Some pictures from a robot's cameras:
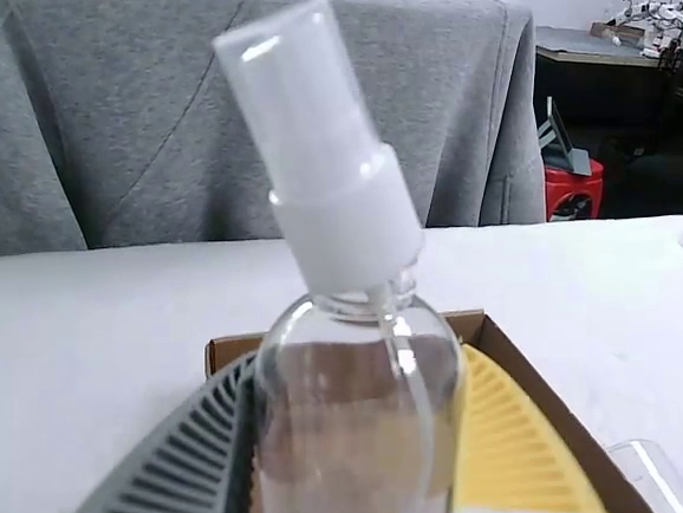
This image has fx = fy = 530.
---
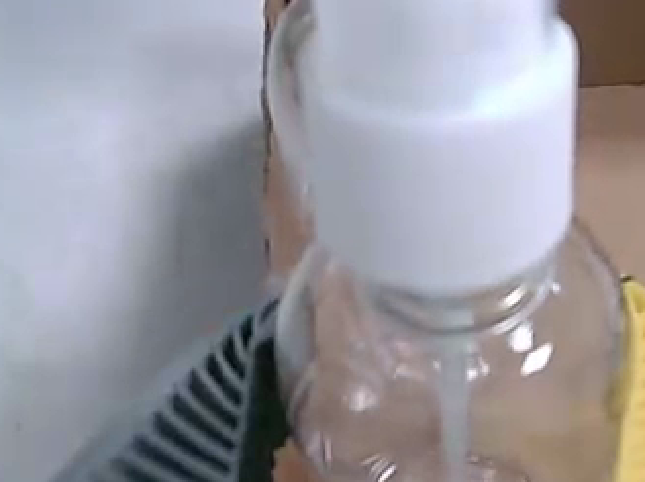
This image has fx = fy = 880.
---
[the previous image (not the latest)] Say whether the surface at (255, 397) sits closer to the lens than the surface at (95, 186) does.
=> yes
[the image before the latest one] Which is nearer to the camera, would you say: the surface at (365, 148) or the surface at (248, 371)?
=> the surface at (365, 148)
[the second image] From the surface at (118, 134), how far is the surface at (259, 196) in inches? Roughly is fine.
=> 2 inches
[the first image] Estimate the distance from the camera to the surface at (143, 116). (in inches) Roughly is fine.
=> 16 inches
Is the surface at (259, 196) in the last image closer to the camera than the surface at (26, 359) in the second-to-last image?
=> yes
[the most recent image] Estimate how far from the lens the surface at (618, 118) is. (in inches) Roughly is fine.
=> 9 inches
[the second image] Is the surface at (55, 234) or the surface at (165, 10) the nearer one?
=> the surface at (55, 234)
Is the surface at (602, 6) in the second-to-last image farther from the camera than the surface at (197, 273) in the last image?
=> yes
